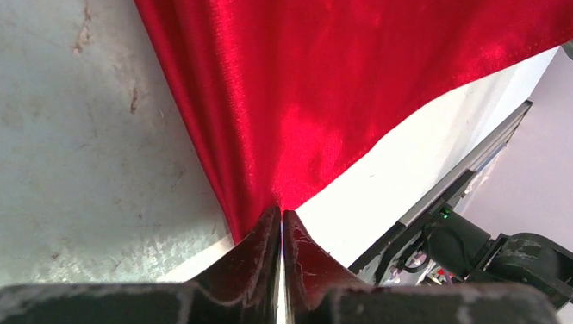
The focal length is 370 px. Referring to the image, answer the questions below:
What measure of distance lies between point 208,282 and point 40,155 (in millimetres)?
43

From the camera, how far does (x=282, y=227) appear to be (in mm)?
123

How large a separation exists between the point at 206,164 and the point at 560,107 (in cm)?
65.5

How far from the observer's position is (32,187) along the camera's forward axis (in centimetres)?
7.4

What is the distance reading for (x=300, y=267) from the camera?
84 mm

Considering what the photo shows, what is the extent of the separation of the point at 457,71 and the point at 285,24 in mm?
140

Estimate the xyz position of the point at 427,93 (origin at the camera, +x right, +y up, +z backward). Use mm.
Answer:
(77, 37, -204)

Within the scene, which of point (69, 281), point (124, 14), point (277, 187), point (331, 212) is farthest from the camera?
point (331, 212)

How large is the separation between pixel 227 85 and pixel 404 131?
155mm

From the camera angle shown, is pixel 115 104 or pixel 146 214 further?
pixel 146 214

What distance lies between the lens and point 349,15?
0.12 metres

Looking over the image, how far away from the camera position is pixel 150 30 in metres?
0.07

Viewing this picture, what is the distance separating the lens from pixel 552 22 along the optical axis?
7.69 inches

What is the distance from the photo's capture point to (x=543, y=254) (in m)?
0.38

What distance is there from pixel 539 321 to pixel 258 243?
7.7 centimetres

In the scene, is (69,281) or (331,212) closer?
(69,281)

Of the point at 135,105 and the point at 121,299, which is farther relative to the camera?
the point at 135,105

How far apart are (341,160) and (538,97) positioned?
57.3 cm

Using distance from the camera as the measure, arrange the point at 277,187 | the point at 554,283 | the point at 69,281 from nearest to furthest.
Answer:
the point at 69,281 → the point at 277,187 → the point at 554,283

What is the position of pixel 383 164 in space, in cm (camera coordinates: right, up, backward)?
(6.0, -0.1, -22.8)

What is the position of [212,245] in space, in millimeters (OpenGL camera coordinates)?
(-27, -31, -136)

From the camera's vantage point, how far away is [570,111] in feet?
1.87

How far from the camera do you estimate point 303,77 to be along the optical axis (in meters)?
0.12
